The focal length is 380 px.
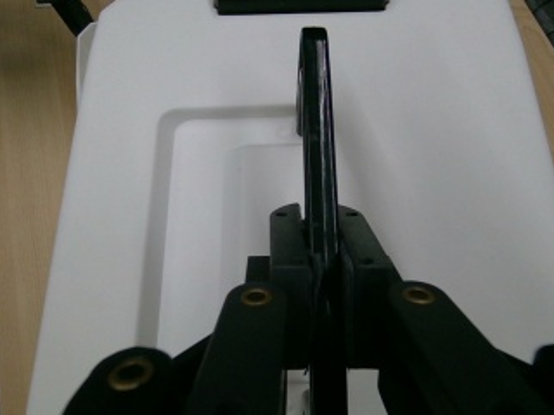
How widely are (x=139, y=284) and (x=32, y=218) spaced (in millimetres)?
249

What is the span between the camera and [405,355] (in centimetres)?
6.1

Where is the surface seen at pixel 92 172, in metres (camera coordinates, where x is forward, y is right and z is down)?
(0.187, -0.091, -0.018)

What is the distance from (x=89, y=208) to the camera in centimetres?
18.2

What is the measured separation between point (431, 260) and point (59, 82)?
0.412 metres

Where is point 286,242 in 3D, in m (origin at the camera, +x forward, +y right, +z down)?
(0.087, 0.002, 0.008)

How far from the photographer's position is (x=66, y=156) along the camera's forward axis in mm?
373

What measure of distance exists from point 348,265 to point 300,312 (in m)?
0.014

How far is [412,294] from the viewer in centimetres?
7.0

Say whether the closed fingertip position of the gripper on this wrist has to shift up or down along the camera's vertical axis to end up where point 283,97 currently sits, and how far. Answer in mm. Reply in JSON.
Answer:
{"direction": "up", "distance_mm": 63}

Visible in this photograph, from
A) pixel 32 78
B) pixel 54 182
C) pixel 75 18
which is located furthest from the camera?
pixel 32 78

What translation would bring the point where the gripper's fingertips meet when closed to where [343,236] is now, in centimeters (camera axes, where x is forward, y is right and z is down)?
(-2.2, 0.6, 0.0)

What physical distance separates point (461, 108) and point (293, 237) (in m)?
0.142

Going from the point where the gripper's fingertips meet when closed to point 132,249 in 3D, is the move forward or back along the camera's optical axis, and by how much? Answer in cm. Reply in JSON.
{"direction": "forward", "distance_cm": 6.3}

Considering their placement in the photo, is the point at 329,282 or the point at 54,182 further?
the point at 54,182

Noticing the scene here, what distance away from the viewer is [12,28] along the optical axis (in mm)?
423

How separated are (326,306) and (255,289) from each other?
2.0 centimetres

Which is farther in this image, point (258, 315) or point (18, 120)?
point (18, 120)

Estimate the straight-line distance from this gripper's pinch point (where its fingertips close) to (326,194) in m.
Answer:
0.024

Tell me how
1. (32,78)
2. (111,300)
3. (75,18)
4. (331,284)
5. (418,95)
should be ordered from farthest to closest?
(32,78)
(75,18)
(418,95)
(111,300)
(331,284)

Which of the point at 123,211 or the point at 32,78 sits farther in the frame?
the point at 32,78

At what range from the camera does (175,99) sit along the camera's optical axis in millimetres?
198

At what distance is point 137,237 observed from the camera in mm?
177

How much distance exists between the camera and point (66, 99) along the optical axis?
39.4 centimetres

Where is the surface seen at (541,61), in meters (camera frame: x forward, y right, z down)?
(0.391, 0.279, -0.155)

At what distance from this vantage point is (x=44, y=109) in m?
0.390

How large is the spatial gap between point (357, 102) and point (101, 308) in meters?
0.156
